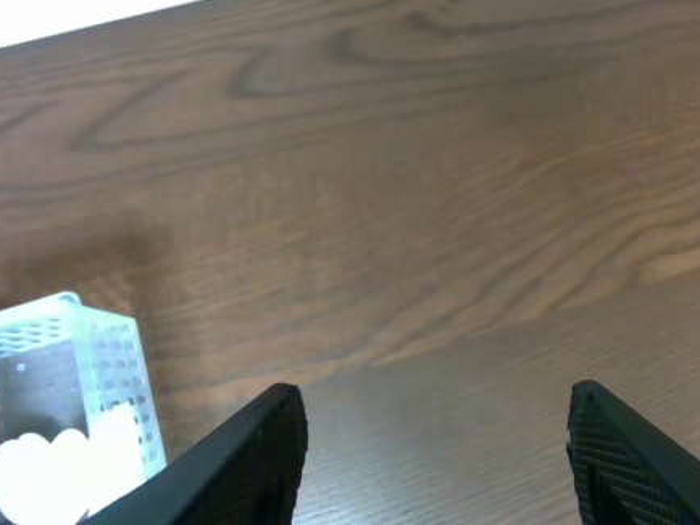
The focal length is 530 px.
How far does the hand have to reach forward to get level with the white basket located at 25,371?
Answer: 244 mm.
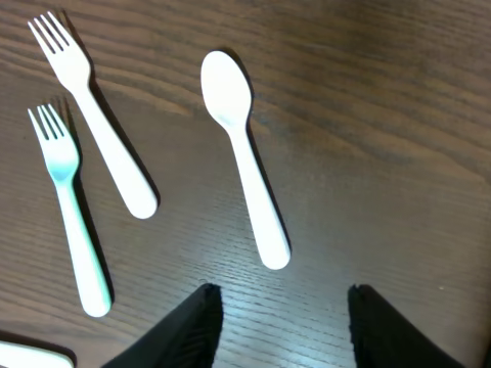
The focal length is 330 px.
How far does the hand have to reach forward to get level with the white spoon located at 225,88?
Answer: 170 mm.
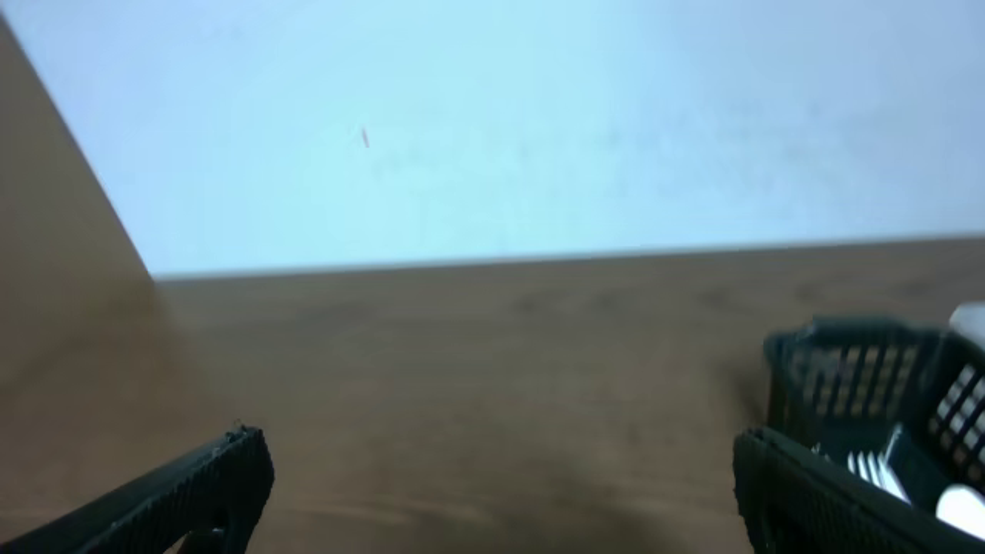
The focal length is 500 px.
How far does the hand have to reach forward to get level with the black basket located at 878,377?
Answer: 209 mm.
